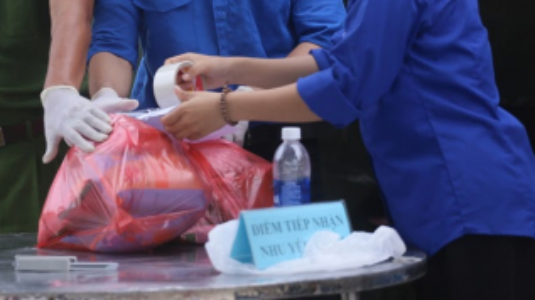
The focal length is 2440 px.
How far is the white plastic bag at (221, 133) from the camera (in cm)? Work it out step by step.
Endpoints: (132, 111), (232, 139)
Real size ≈ 20.6 cm
Apparent size = √((232 - 132)² + (139 - 111)²) = 104 px
Depth = focal length × real size / apparent size = 2440 × 20.6 / 104 = 483.3 cm
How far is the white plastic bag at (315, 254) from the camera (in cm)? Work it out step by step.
Endpoints: (204, 245), (402, 254)
Real size ≈ 33.8 cm
Apparent size = √((402 - 204)² + (254 - 245)²) = 198 px
Depth = focal length × real size / apparent size = 2440 × 33.8 / 198 = 416.5 cm
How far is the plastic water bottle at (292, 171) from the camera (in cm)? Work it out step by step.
Endpoints: (291, 126), (292, 205)
Real size ≈ 15.9 cm
Apparent size = √((292 - 291)² + (205 - 126)²) = 79 px
Depth = focal length × real size / apparent size = 2440 × 15.9 / 79 = 491.1 cm
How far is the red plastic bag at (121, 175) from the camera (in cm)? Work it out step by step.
Endpoints: (42, 207), (206, 206)
Real size ≈ 31.3 cm
Apparent size = √((206 - 42)² + (207 - 206)²) = 164 px
Depth = focal length × real size / apparent size = 2440 × 31.3 / 164 = 465.7 cm
